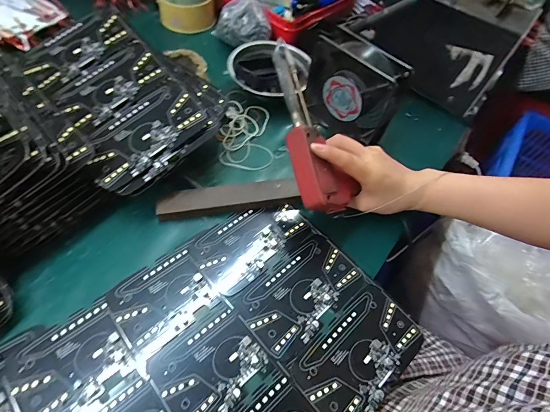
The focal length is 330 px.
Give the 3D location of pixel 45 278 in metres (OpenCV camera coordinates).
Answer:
(-0.228, 0.072, 0.322)

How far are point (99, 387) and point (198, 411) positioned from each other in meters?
0.09

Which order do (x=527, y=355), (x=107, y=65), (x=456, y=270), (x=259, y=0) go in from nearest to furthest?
1. (x=527, y=355)
2. (x=107, y=65)
3. (x=259, y=0)
4. (x=456, y=270)

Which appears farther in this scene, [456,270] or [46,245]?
[456,270]

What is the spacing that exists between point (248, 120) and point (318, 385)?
0.34m

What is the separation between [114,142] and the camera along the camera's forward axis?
0.34 metres

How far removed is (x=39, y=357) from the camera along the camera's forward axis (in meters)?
0.28

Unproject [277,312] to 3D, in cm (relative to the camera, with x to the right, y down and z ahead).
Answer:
(0.2, 10.5, 32.1)

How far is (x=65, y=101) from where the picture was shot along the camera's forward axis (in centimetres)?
36.8

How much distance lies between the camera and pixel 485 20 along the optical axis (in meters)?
0.42

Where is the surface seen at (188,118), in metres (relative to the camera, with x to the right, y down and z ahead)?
(-0.092, -0.094, 0.349)

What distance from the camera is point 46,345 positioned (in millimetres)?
288

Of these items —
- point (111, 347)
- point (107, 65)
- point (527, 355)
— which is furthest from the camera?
point (107, 65)

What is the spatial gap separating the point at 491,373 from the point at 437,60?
42.8 cm

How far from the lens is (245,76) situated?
0.46 m

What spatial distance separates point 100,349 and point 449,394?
0.944 feet

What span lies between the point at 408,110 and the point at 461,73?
0.09 metres

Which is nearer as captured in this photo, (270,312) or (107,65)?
(270,312)

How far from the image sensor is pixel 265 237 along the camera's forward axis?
1.206 feet

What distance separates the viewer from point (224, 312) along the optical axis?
12.50 inches

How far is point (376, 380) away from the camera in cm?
30.1

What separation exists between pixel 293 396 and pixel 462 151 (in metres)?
0.51

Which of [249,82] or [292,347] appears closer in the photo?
[292,347]
